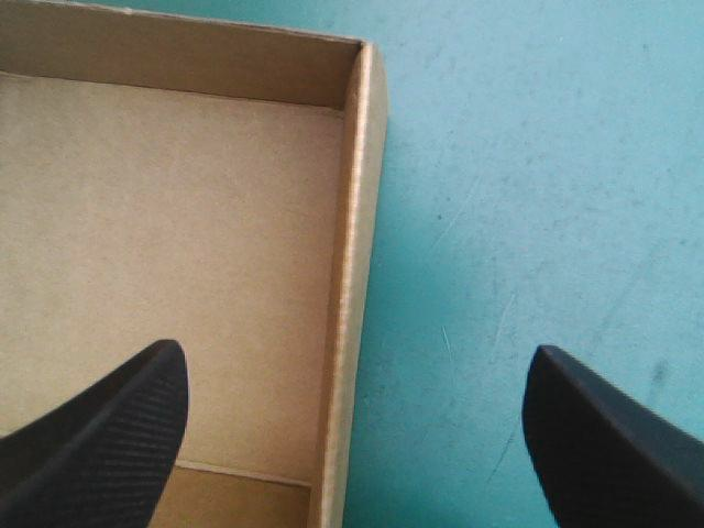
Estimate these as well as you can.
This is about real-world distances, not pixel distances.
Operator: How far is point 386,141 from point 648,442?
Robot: approx 189 millimetres
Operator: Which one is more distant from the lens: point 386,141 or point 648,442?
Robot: It's point 386,141.
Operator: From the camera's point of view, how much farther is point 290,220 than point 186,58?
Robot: Close to 53 millimetres.
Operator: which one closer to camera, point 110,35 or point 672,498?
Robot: Should be point 672,498.
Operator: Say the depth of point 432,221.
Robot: 252 millimetres or so.
